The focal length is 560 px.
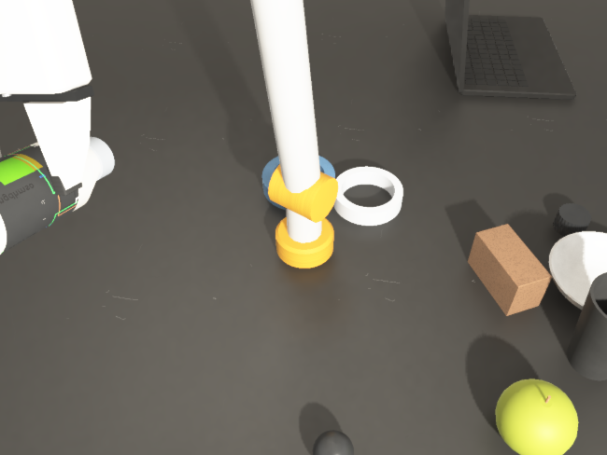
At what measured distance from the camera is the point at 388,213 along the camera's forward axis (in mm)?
764

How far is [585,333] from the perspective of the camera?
56.5 cm

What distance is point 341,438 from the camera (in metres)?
0.524

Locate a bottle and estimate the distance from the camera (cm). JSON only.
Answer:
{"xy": [10, 202], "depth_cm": 31.9}

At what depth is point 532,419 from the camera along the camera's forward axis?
0.505 metres

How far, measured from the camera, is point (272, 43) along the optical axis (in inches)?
19.24

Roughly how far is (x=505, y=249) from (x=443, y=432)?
0.751 feet

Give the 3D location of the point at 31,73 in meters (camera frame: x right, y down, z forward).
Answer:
(-0.145, -0.082, 0.302)

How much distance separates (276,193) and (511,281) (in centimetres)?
28.8

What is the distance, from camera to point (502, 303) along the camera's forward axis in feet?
2.169

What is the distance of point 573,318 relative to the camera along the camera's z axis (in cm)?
65.7

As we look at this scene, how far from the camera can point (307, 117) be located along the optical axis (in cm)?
56.1

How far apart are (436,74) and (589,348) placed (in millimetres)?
634

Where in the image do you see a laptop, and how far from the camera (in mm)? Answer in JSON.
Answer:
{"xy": [500, 48], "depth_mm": 1087}

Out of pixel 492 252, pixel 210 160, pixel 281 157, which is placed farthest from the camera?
pixel 210 160

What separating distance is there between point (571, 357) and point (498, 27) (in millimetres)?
783

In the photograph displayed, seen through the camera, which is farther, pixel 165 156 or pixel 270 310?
pixel 165 156

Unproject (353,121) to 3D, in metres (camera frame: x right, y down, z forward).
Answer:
(0.085, -0.179, 0.943)

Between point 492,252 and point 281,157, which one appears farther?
point 492,252
